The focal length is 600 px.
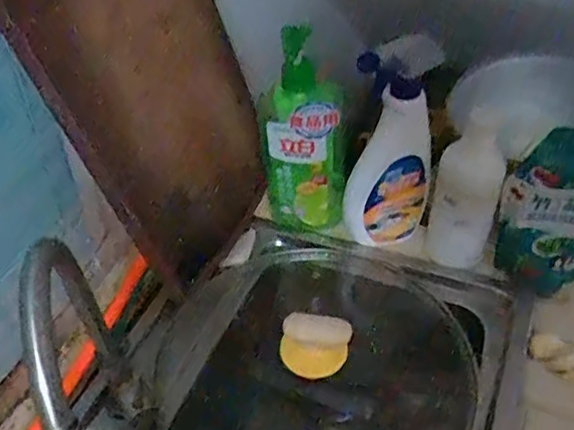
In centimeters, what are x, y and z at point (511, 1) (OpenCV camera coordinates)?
(16.8, -16.0, 45.2)

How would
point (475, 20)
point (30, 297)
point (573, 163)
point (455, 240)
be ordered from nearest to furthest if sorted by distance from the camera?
point (30, 297), point (475, 20), point (573, 163), point (455, 240)

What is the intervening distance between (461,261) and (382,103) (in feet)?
0.683

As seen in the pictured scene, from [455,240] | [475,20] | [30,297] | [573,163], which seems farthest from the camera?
[455,240]

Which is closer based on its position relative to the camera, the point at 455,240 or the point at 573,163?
the point at 573,163

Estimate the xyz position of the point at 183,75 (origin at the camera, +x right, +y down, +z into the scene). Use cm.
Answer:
(-11.1, -15.0, 65.0)

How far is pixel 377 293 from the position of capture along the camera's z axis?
0.688 meters

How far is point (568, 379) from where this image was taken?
593 mm

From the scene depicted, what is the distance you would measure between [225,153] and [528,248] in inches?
13.77

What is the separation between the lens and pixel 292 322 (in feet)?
1.864

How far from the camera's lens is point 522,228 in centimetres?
63.8

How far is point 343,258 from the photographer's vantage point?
0.708 metres

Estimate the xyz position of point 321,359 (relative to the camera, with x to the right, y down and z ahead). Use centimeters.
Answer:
(3.2, 13.5, 56.3)

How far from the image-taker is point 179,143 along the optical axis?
0.685m

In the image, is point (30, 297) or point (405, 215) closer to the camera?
point (30, 297)

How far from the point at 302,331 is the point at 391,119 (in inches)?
9.21

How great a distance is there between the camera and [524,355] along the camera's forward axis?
2.019ft

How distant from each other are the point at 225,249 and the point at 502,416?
347mm

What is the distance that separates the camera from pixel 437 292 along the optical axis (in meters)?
0.674

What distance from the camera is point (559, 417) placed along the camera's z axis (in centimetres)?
55.7

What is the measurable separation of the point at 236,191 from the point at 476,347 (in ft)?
1.040

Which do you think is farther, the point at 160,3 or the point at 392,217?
the point at 392,217

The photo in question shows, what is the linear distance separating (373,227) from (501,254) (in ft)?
0.474
